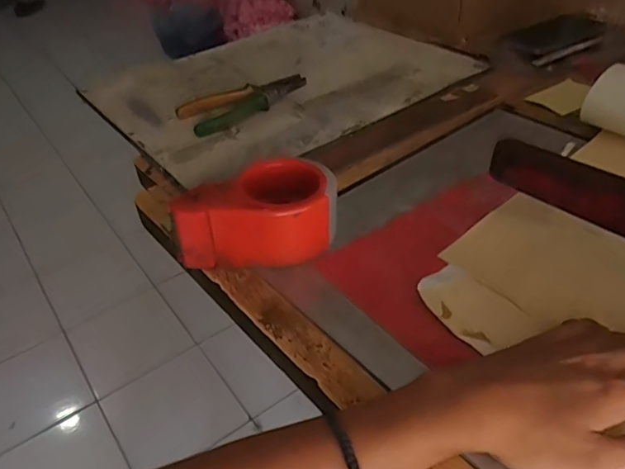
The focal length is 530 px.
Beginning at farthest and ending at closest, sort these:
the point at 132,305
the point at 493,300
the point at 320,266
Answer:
the point at 132,305 → the point at 320,266 → the point at 493,300

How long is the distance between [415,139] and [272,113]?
18.4 cm

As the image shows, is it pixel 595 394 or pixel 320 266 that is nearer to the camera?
pixel 595 394

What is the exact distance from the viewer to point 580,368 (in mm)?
323

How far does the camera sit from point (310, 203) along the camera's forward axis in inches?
16.84

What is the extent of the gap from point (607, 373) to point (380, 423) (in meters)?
0.14

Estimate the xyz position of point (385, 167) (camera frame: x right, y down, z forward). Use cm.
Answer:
(8.0, -7.4, 57.7)

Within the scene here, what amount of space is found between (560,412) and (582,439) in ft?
0.06

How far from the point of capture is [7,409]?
53.36 inches

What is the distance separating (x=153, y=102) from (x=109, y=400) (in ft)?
3.16

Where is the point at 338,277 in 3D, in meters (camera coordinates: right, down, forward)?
(0.022, 0.035, 0.437)

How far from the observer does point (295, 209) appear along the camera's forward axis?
42.5 centimetres

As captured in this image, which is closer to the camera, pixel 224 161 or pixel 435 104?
pixel 224 161

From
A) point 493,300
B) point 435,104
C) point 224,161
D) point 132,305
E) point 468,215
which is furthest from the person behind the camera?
point 132,305

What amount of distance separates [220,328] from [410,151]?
105.1 cm

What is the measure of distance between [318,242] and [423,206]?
0.12 metres

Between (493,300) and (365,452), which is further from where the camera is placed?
(493,300)

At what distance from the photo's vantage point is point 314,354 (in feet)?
1.27

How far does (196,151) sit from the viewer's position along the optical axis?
0.60 metres

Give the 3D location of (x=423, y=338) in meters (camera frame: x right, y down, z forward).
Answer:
(0.083, 0.077, 0.395)

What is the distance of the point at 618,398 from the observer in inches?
12.17

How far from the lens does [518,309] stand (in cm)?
40.7

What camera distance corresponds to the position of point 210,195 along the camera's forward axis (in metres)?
0.44
